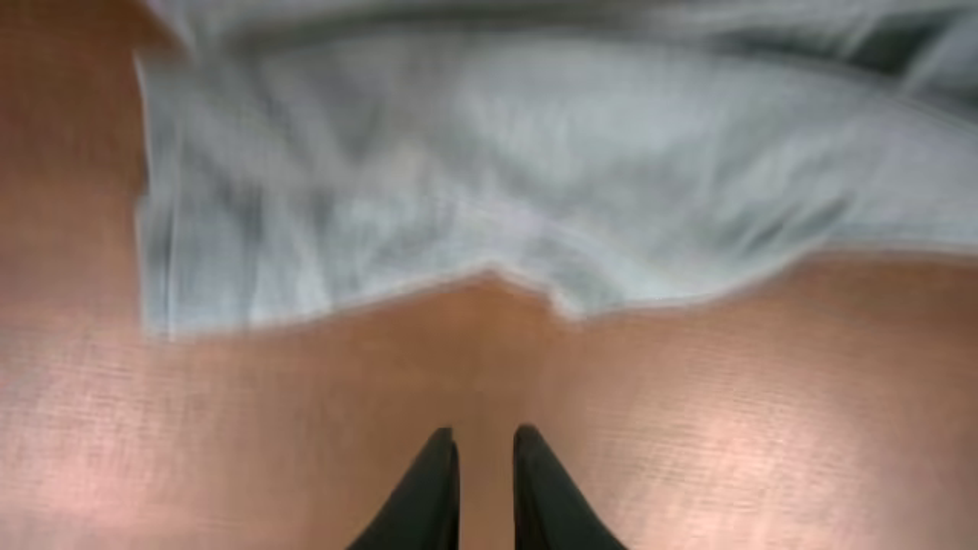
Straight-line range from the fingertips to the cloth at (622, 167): 0.104 metres.
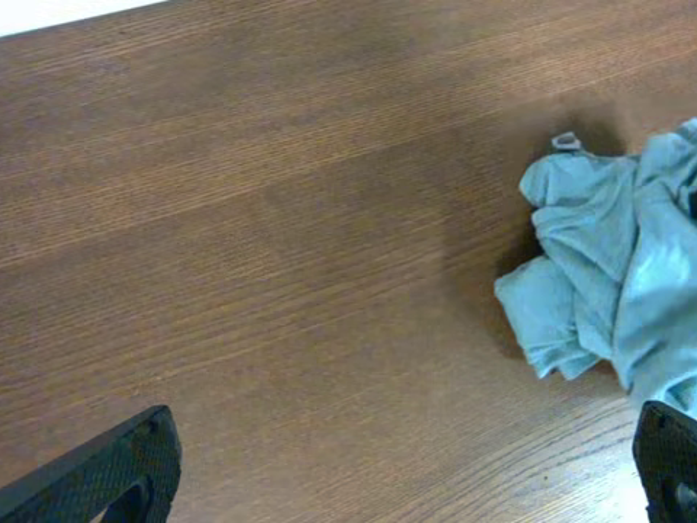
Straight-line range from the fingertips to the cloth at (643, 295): 0.231 metres.
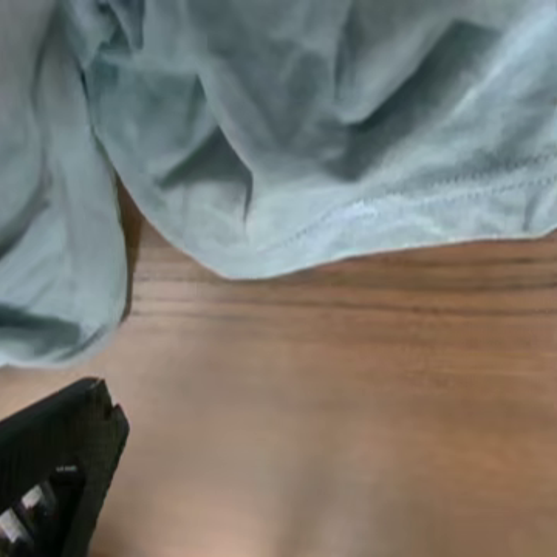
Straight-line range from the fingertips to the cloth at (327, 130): 0.082 metres.
